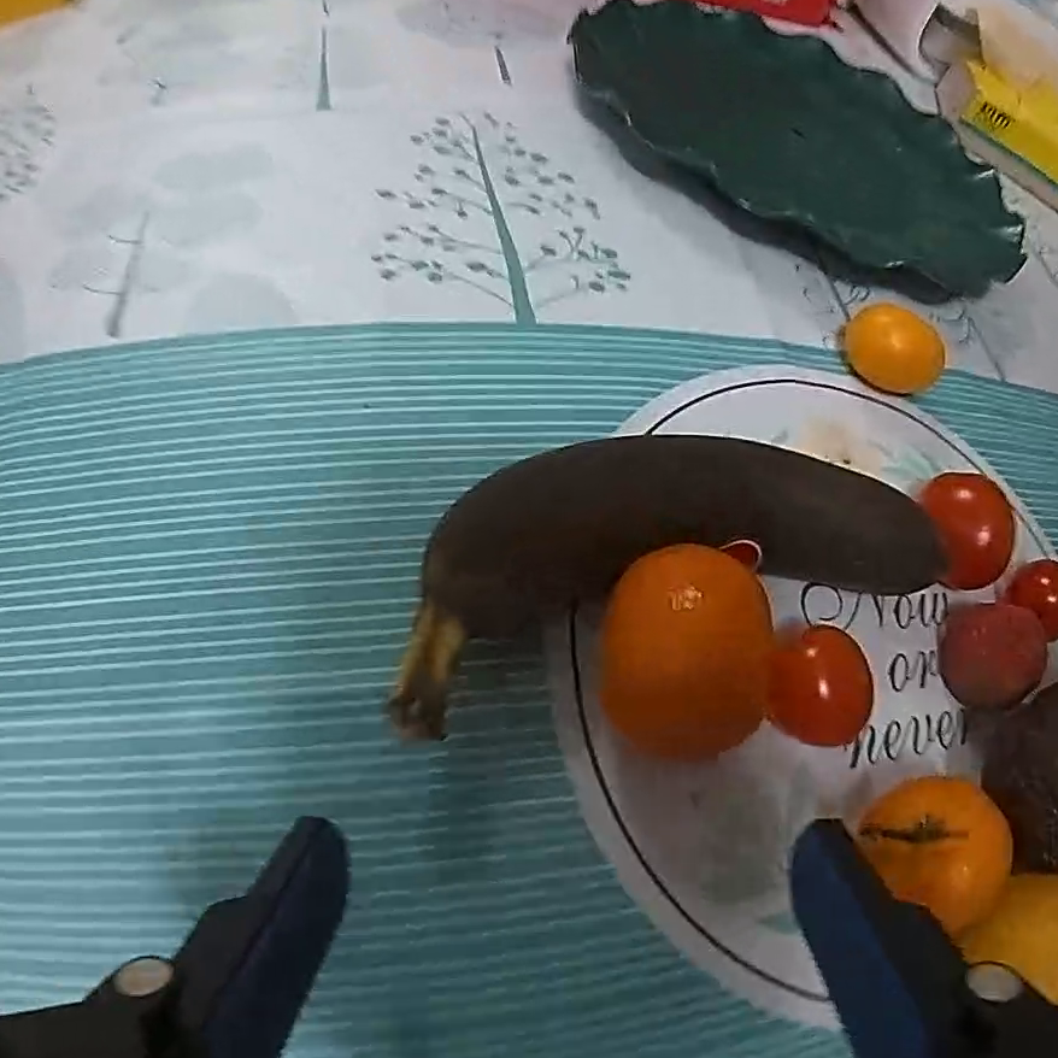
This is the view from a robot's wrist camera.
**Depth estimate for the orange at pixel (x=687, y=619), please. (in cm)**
Estimated at 14.1 cm.

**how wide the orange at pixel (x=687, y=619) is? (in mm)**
35 mm wide.

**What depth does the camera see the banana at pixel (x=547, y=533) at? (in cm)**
It's roughly 15.2 cm from the lens.

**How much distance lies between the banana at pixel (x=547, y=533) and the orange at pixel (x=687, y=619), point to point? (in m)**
Just about 0.034 m.

